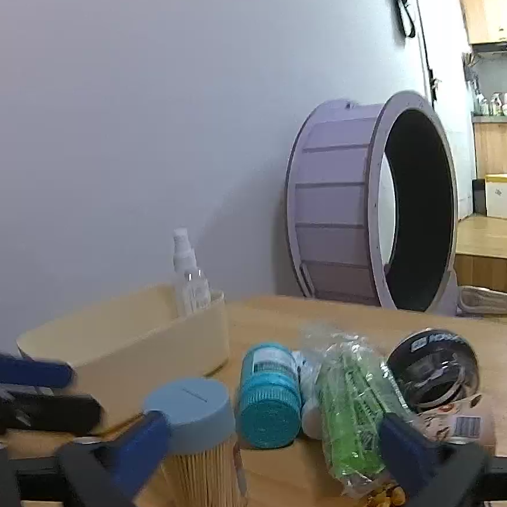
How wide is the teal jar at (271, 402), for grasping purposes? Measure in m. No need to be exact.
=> Approx. 0.04 m.
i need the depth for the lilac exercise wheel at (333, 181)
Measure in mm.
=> Approx. 1165 mm.
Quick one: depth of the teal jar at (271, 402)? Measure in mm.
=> Approx. 298 mm.
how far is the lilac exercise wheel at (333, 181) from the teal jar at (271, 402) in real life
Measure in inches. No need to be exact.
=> Approx. 39 in.
